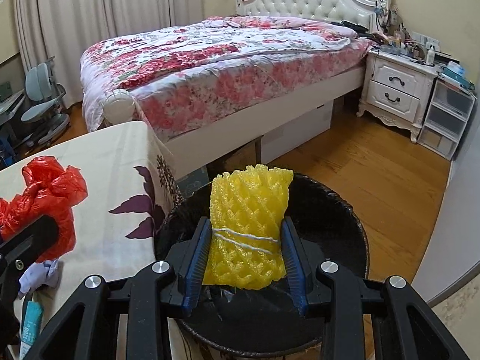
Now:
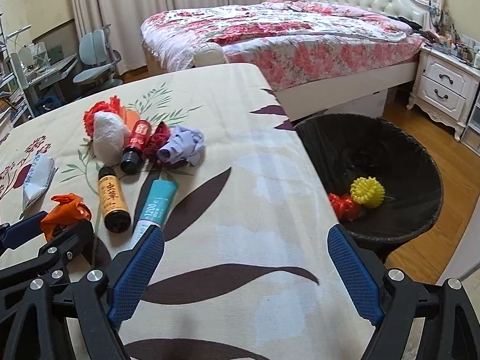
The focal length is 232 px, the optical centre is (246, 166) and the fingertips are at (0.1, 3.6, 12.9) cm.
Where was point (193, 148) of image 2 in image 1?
[46, 275]
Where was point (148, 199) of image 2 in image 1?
[24, 321]
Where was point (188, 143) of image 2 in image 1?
[38, 273]
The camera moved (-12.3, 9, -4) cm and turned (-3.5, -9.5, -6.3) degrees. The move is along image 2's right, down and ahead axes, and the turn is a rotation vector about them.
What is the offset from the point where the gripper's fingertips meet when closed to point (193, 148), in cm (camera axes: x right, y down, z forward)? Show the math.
Same point in image 1: (46, 275)
Lens distortion: too large to triangulate
Depth: about 21.2 cm
Right of the camera: about -5.0 cm
Down from the camera: about -1.7 cm
Offset = (right, down, depth) - fingertips = (-5.0, -1.7, 21.2) - (0.1, 3.6, 12.9) = (-5.1, -5.3, 8.3) cm
Between the fingers? no
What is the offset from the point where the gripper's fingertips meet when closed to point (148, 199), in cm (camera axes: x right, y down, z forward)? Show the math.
Same point in image 1: (24, 321)
Lens distortion: too large to triangulate
Depth: about 18.1 cm
Right of the camera: about -8.3 cm
Down from the camera: about 2.7 cm
Offset = (right, down, depth) - fingertips = (-8.3, 2.7, 18.1) - (0.1, 3.6, 12.9) = (-8.4, -0.9, 5.2) cm
Between the fingers? no
